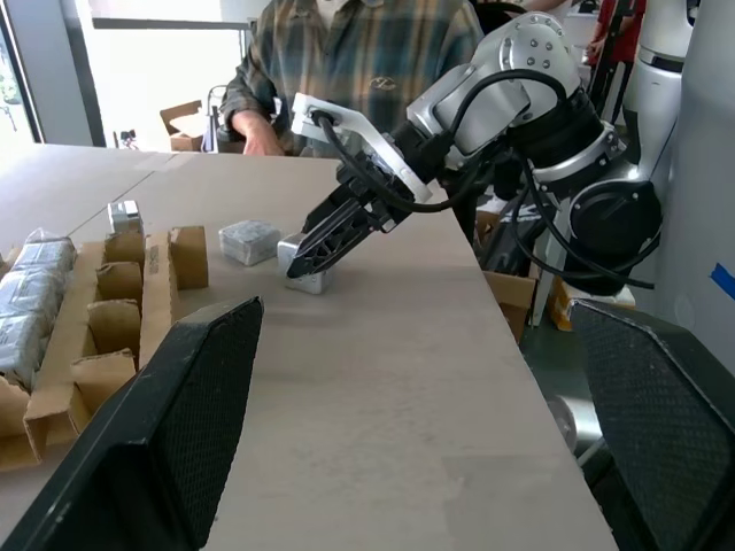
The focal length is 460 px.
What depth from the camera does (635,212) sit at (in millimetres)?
334

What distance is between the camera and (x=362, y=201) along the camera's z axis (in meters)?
0.324

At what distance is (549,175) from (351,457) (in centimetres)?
26.1

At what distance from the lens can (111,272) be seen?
11.47 inches

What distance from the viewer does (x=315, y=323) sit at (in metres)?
0.326

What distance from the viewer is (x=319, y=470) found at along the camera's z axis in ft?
0.728

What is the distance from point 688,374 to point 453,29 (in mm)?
937

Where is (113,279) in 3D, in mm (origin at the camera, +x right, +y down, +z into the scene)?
(-169, 1, 292)

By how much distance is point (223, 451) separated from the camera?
7.8 centimetres

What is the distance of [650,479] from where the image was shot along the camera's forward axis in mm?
73

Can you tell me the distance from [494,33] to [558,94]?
0.065 meters

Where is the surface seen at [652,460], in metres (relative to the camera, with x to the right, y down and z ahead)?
(0.046, 0.030, 0.073)

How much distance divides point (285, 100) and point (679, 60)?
741 mm

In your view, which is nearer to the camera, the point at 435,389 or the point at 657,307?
the point at 435,389

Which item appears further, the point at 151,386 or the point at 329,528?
the point at 329,528

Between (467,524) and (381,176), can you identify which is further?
(381,176)

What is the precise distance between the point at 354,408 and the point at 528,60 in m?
0.260

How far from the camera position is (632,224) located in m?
0.337

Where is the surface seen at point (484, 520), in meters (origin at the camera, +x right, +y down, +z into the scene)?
(0.052, 0.113, 0.208)

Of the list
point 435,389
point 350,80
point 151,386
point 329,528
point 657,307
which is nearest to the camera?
point 151,386

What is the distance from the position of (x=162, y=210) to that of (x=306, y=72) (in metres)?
0.531

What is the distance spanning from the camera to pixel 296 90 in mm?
893

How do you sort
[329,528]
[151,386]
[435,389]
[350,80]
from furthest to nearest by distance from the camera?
[350,80] > [435,389] > [329,528] > [151,386]
